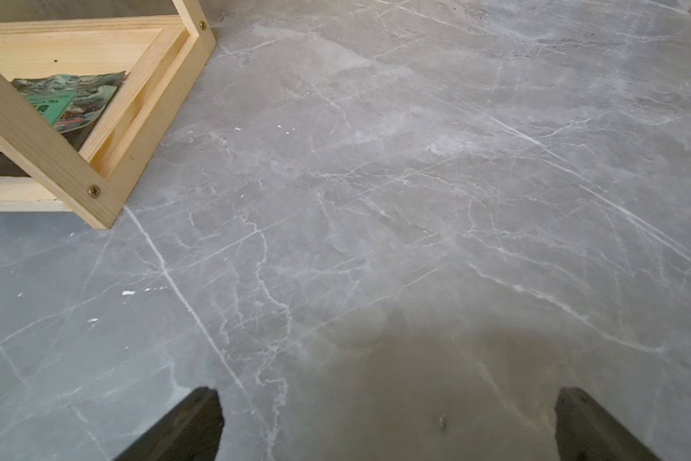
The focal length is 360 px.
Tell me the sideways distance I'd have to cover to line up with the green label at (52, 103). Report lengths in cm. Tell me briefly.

Best guess: 21.6cm to the left.

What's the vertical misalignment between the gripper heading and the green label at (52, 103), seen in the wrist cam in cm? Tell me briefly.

Shift 3.7cm up to line up.

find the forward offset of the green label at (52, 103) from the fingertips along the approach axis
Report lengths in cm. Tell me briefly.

Around 17.1cm forward.

